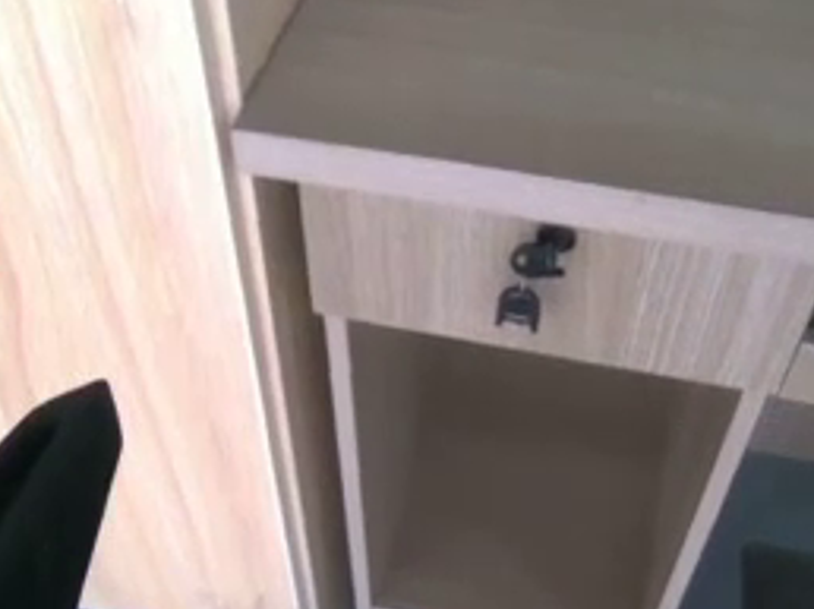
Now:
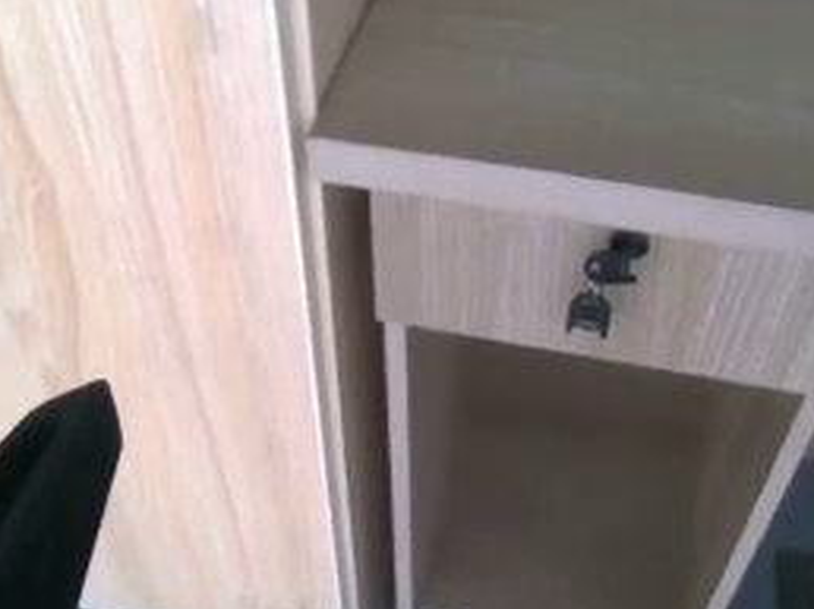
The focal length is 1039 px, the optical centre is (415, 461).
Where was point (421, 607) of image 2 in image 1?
[380, 602]
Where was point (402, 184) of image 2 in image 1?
[329, 177]
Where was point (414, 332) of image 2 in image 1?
[354, 326]
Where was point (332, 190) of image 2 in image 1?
[262, 183]
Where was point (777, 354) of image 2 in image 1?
[710, 349]
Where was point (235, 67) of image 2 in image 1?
[155, 59]
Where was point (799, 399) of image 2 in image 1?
[737, 394]
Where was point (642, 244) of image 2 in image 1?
[568, 238]
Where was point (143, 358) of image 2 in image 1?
[86, 350]
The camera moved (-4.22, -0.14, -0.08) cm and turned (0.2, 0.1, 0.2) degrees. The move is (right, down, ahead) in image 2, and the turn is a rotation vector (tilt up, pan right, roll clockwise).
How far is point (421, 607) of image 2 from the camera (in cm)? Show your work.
Same point in image 1: (380, 602)
Lens distortion: small
Corrected for the turn = (380, 602) rotated by (-0.2, -0.1, -0.2) degrees = (379, 606)
Shift in x = 379 - 421 = -42 px
Pixels from centre = 379 - 415 = -36 px
Depth = (focal length × move right - pixels from centre × move ahead) / shift = (1039 × (-4.22) - (-36) × (-0.08)) / (-42) = (-4384.58 - 2.88) / (-42) = -4387.46 / (-42) = 104.5 cm
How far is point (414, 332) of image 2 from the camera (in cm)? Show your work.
Same point in image 1: (354, 326)
Lens distortion: small
Corrected for the turn = (354, 326) rotated by (-0.2, -0.1, -0.2) degrees = (352, 330)
Shift in x = 352 - 414 = -62 px
Pixels from centre = 352 - 415 = -63 px
Depth = (focal length × move right - pixels from centre × move ahead) / shift = (1039 × (-4.22) - (-63) × (-0.08)) / (-62) = (-4384.58 - 5.04) / (-62) = -4389.62 / (-62) = 70.8 cm
